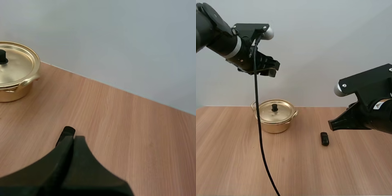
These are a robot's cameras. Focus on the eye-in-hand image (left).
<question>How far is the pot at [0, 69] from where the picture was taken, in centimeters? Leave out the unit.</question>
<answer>34.1</answer>
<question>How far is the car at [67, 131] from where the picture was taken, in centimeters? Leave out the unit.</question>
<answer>35.0</answer>
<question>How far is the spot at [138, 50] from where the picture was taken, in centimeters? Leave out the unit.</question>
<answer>41.5</answer>
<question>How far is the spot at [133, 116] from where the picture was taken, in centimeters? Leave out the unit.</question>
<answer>45.5</answer>
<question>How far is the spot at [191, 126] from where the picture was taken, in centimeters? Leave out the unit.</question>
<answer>48.6</answer>
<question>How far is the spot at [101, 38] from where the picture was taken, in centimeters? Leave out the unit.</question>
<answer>41.4</answer>
